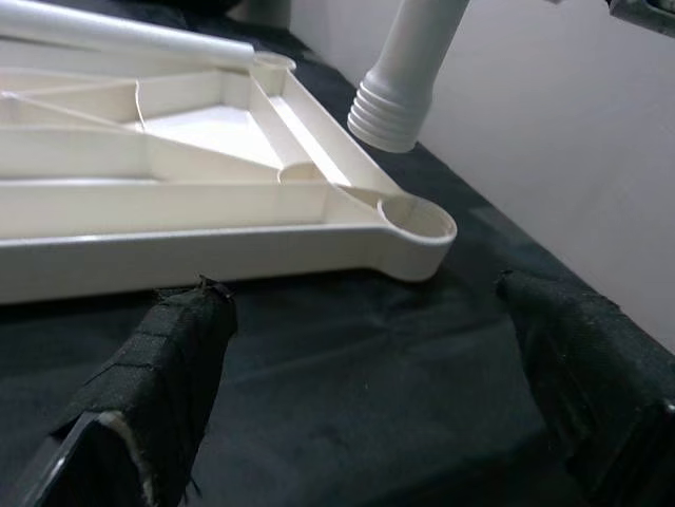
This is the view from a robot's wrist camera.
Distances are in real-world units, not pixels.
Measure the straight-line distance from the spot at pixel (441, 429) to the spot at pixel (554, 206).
approx. 30.5 centimetres

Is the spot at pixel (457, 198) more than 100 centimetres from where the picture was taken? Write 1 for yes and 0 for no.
0

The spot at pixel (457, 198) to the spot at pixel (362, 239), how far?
approx. 20.4 centimetres

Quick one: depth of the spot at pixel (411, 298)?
approx. 28.7 centimetres

